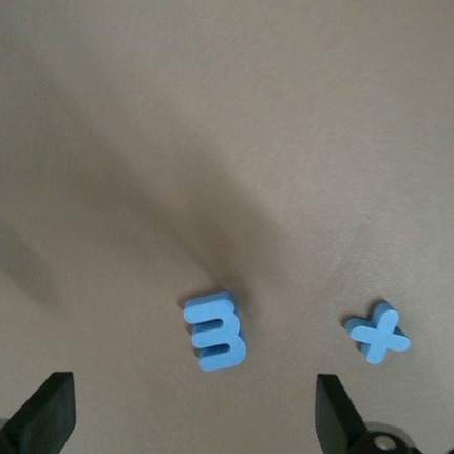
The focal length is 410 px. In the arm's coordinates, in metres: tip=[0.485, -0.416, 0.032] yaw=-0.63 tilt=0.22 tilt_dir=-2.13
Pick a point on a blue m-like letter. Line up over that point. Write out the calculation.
Blue m-like letter: pixel (218, 330)
Where the gripper would land: (198, 350)
Offset right in the picture ≈ 0.010 m
Offset up in the picture ≈ 0.010 m
Picture right, in the arm's axes = (cos(yaw), sin(yaw)) = (cos(-0.63), sin(-0.63)) = (0.808, -0.589)
Picture up, in the arm's axes = (-sin(yaw), cos(yaw)) = (0.589, 0.808)
Move = offset right × picture right + offset up × picture up = 0.010 × (0.808, -0.589) + 0.010 × (0.589, 0.808) = (0.014, 0.002) m
New position = tip + move = (0.485, -0.416) + (0.014, 0.002) = (0.499, -0.414) m
Length of the move = √(0.014² + 0.002²) = 0.014 m
Lined up before moving (within 0.02 m)? 0.014 < 0.02, so yes
